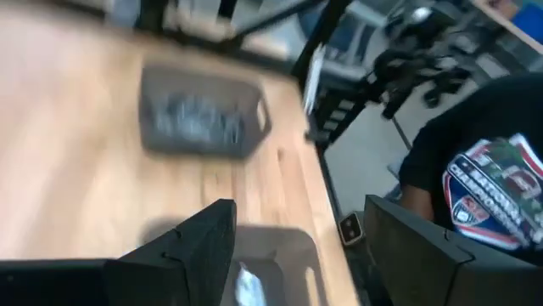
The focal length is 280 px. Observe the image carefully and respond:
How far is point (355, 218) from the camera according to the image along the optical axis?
0.431 meters

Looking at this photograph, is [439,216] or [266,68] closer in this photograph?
[439,216]

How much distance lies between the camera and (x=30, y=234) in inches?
11.37

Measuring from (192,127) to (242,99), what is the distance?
129 millimetres

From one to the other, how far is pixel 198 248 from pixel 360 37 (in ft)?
5.801

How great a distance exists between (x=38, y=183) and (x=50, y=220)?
0.172 ft

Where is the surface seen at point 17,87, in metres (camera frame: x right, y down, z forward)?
(-0.361, -0.097, 0.383)

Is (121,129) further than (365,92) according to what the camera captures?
No

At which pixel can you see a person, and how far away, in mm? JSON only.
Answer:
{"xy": [475, 170], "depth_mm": 544}

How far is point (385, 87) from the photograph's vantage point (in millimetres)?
657

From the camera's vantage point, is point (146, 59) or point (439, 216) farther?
point (439, 216)

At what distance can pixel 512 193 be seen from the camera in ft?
1.613

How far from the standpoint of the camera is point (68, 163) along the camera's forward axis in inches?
13.74

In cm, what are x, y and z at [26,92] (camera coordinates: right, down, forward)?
(-34.9, -9.0, 38.4)

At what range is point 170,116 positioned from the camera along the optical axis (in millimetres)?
401

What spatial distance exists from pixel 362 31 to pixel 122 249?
1658 mm

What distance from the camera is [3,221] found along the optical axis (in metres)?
0.287

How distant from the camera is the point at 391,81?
620mm
